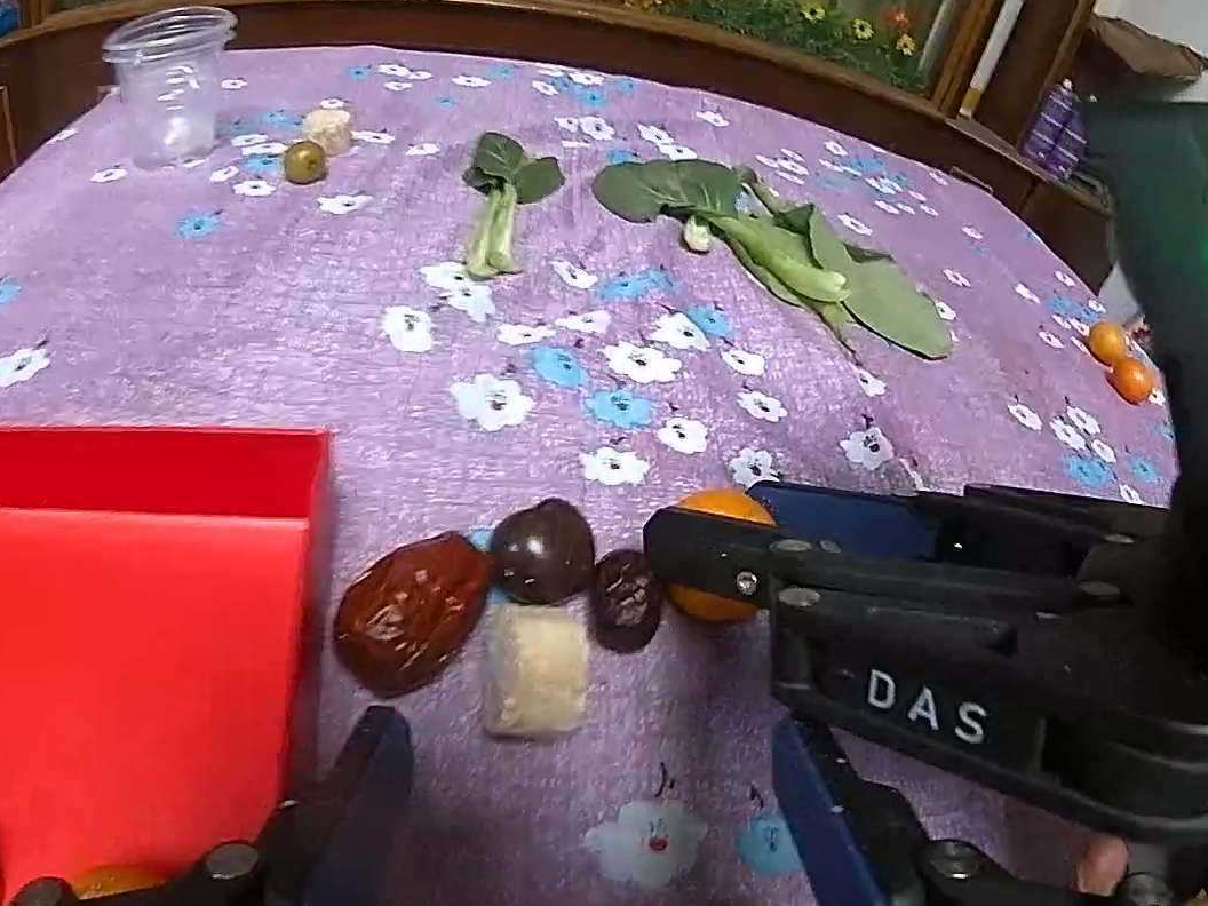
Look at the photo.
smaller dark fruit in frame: 1
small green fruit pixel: (x=306, y=163)
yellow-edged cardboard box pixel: Yellow-edged cardboard box not found
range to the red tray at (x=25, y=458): 5.8 inches
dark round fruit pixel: (x=542, y=549)
